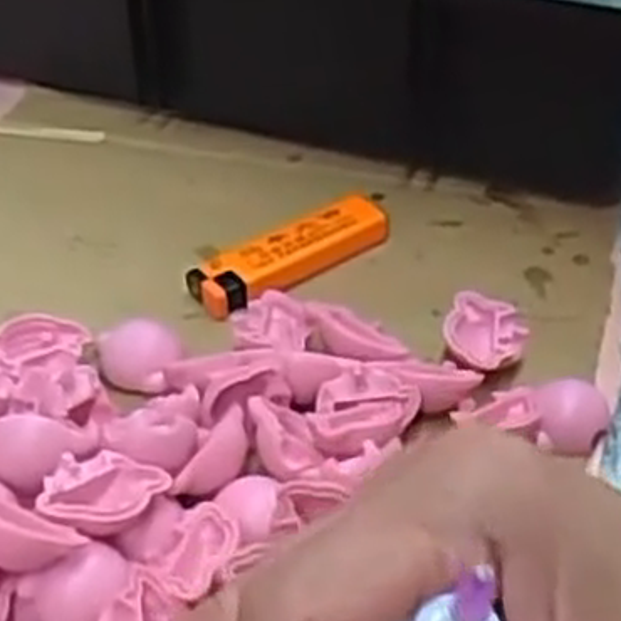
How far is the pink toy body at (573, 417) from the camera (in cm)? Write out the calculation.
Edges: (574, 377), (574, 457)
True size: about 2.6 cm
Size in the image = 457 - 377 = 80 px
Focal length: about 1270 px
Depth = focal length * true size / size in the image = 1270 * 2.6 / 80 = 41.3 cm
